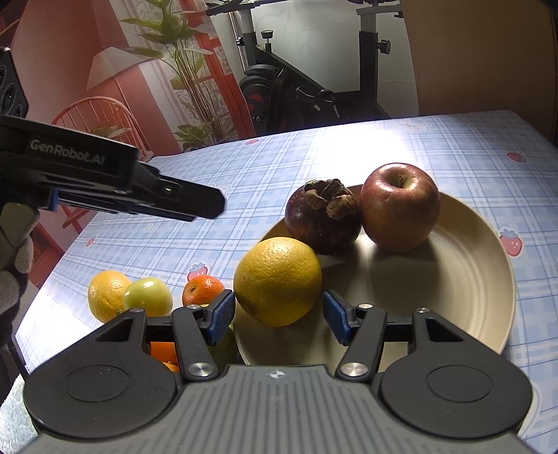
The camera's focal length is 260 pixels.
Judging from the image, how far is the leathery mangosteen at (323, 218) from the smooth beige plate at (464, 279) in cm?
10.4 cm.
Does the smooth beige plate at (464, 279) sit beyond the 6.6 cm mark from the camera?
Yep.
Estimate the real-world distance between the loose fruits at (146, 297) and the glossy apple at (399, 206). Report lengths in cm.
18.6 cm.
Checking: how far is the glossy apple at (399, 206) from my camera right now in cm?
14.9 cm.
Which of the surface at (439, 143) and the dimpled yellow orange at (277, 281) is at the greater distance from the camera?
The surface at (439, 143).
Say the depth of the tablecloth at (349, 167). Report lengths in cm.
30.0 cm.
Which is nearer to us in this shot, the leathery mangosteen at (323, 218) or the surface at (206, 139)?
The leathery mangosteen at (323, 218).
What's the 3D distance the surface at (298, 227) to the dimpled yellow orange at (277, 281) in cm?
6.4 cm.
